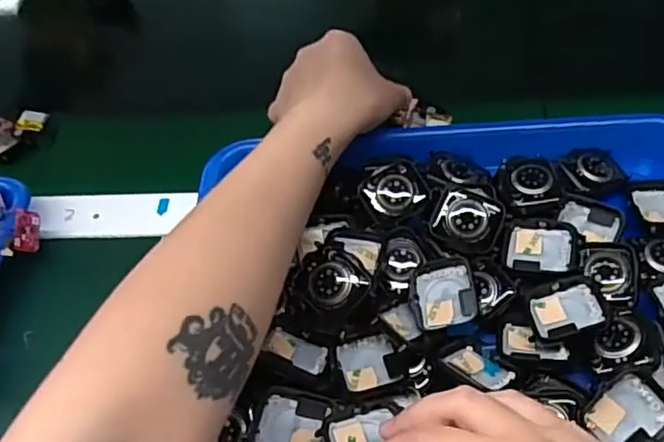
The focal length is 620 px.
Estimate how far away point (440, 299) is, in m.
0.347
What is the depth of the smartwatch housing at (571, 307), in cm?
34.4
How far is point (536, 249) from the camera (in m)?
0.359
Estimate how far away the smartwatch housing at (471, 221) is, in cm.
36.9
